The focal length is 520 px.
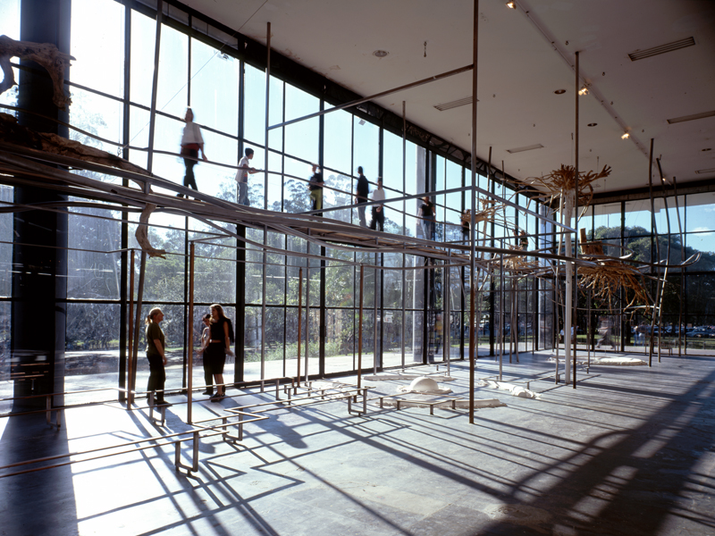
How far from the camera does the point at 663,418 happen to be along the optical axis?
25.2 feet

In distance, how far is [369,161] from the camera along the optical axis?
12836 millimetres

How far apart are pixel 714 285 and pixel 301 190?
17.1 m

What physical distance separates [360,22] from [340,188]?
3837 millimetres

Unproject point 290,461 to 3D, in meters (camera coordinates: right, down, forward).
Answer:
(-0.67, 1.94, 5.23)

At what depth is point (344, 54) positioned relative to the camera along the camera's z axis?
10.2 m

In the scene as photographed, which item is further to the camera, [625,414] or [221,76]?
[221,76]

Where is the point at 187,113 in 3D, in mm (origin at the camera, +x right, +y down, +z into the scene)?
(-2792, -2529, 8531)

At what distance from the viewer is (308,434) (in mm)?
6352

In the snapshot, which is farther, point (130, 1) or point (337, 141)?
point (337, 141)

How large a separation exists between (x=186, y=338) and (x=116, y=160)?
4802mm

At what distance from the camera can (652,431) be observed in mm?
6809

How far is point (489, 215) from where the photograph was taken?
1433 cm

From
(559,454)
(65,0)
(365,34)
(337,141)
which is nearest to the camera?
(559,454)

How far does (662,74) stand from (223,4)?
8750mm

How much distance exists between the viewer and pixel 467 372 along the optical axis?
42.1 feet

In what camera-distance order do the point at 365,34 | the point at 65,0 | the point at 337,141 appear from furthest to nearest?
1. the point at 337,141
2. the point at 365,34
3. the point at 65,0

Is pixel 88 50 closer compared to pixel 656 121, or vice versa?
pixel 88 50

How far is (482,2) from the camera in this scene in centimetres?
831

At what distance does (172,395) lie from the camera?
27.9 ft

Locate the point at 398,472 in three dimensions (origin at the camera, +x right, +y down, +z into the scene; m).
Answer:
(0.39, 1.96, 4.98)

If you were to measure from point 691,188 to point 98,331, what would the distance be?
68.6 ft

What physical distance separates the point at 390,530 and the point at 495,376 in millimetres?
8829
